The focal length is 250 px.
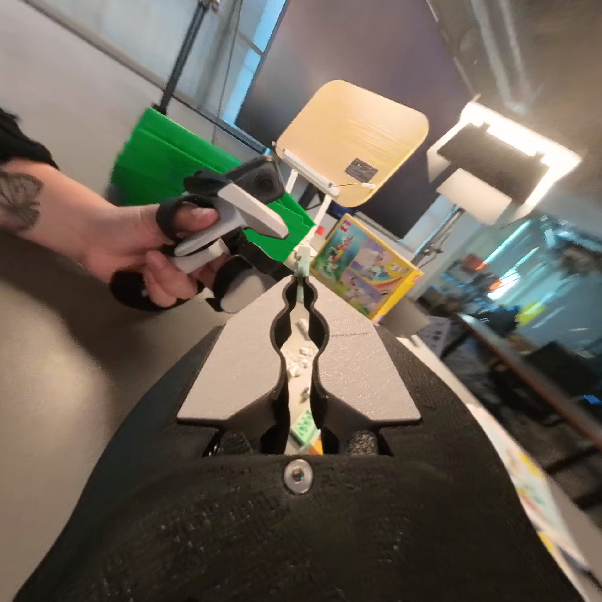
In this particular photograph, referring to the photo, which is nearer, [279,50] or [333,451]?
[333,451]

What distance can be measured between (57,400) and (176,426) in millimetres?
135

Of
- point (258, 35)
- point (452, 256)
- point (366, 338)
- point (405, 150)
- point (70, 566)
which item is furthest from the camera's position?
point (452, 256)

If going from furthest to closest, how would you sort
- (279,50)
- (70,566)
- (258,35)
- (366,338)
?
(258,35)
(279,50)
(366,338)
(70,566)

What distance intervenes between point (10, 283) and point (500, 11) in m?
3.573

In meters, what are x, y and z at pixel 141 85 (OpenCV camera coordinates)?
(-1.287, -1.736, 2.034)

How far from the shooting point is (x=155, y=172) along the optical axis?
32.6cm

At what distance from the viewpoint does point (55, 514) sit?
11.2 cm

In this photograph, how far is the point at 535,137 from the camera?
41.6cm

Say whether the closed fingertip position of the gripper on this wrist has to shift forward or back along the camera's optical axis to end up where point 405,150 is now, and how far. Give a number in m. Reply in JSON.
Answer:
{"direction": "forward", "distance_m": 0.364}

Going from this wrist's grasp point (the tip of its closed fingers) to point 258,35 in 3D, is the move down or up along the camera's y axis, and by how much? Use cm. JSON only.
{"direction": "up", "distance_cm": 226.9}

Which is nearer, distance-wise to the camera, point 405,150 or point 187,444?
point 187,444

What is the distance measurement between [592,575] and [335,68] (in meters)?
1.811

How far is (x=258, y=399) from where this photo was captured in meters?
0.069

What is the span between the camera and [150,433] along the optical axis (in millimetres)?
62

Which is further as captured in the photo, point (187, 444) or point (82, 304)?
point (82, 304)

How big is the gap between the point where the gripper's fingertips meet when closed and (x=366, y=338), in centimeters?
7.3

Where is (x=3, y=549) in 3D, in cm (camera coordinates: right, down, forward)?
(-11.6, 9.7, 9.8)

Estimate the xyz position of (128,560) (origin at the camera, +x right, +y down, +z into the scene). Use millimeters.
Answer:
(-28, 41, 40)

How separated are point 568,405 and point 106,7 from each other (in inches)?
166.63

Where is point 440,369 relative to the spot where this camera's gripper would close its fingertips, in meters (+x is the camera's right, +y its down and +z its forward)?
(0.306, 0.164, 0.401)

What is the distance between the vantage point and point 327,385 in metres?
0.073

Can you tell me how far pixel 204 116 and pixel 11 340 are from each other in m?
2.888

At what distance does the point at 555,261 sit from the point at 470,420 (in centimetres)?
690.0

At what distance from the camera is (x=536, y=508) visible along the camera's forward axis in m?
0.329

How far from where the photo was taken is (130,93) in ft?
6.690

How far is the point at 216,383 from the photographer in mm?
74
